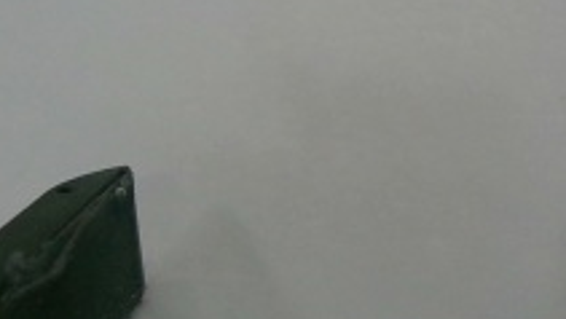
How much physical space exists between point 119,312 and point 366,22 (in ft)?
0.290

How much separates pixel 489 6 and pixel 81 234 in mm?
112

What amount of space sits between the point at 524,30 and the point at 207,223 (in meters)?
0.087

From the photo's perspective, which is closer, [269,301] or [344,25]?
[269,301]

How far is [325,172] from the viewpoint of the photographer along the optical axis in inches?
4.52

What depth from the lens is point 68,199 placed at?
0.076m

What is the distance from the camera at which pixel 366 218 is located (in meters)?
0.108

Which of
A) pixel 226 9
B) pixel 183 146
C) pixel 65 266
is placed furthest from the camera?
pixel 226 9

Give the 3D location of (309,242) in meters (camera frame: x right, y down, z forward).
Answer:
(0.005, 0.015, 0.106)

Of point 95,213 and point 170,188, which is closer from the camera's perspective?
point 95,213

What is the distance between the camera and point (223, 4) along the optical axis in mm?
149

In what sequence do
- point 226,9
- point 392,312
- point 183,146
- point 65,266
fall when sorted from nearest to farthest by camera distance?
point 65,266, point 392,312, point 183,146, point 226,9

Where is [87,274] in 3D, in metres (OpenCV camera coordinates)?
(-0.023, 0.014, 0.073)

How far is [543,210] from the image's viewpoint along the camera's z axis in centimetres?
10.5

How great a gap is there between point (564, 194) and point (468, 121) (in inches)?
0.96

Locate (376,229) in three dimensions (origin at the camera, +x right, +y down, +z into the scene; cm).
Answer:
(1.7, 1.3, 10.6)

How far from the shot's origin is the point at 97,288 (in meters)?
0.076

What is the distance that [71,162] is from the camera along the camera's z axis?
0.122m

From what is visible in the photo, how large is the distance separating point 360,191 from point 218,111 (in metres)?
0.036

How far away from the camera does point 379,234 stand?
4.15 inches

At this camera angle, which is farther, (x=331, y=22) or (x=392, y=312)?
(x=331, y=22)

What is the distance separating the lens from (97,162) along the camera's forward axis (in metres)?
0.122
